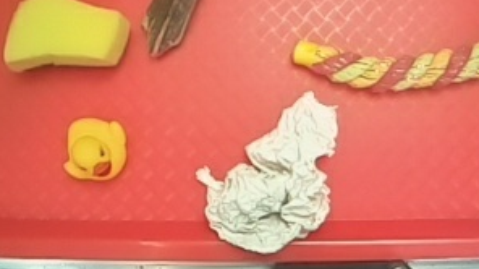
the duck est. width:
2.8 centimetres
the duck depth:
26.1 centimetres
